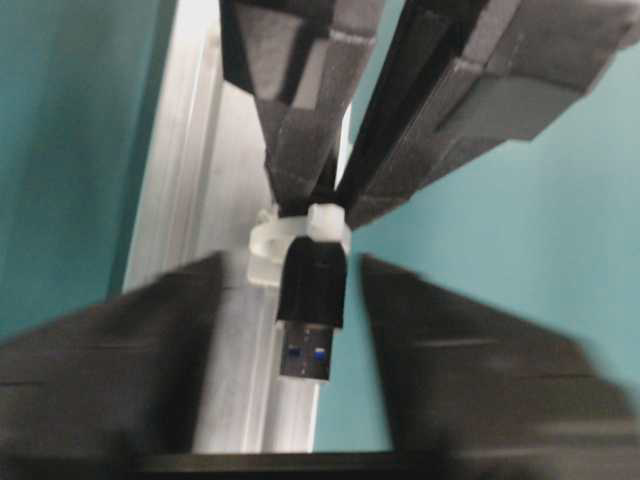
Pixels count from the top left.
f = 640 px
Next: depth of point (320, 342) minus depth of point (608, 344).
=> -6.8 cm
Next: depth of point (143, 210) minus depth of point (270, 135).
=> 6.7 cm
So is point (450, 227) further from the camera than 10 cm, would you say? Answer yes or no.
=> yes
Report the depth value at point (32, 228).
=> 20.5 cm
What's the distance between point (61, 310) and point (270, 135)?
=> 11.6 cm
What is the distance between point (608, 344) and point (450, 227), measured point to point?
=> 6.8 cm
